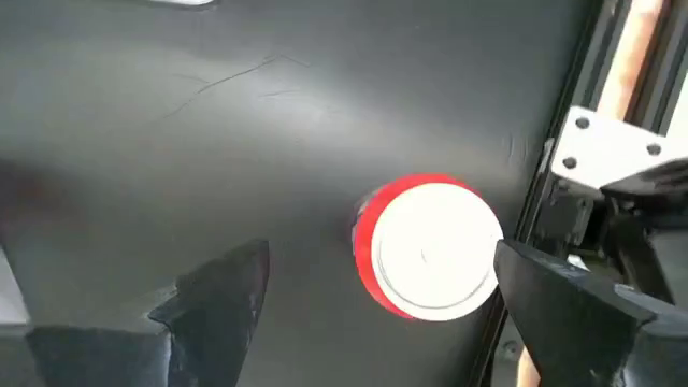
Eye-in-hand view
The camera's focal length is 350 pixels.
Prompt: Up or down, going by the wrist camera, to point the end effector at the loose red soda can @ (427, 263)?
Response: Nudge it down.

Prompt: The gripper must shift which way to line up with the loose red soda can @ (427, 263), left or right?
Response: Right for the loose red soda can @ (427, 263).

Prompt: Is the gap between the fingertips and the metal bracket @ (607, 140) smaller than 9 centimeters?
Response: No.

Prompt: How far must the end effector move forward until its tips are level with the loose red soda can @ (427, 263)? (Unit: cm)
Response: Approximately 1.2 centimeters.

